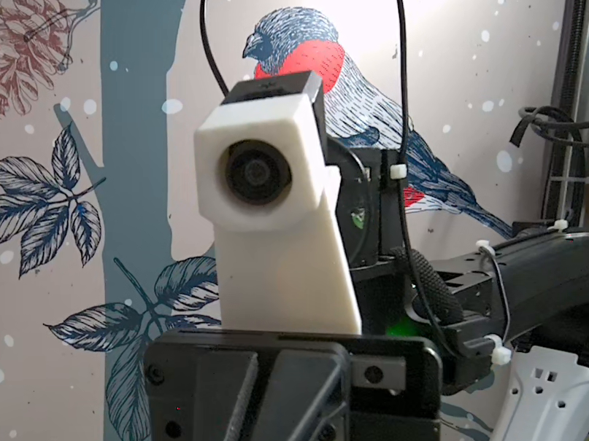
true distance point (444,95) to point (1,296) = 62.8 centimetres
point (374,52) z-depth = 68.4 centimetres
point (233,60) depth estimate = 64.0 centimetres
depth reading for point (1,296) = 58.6 centimetres
